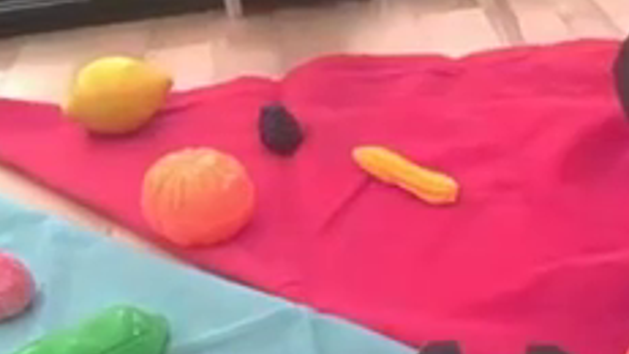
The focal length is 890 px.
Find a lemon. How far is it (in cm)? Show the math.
Position in the image: (118, 91)
Edge pixels: (77, 75), (152, 113)
Span in pixels = sqrt((152 - 77)^2 + (113 - 75)^2) = 84 px
True span: about 4.6 cm
Distance = focal length * true span / span in pixels = 890 * 4.6 / 84 = 48.7 cm
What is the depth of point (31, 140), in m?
0.51
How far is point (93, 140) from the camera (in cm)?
50.2
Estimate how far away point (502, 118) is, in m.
0.49
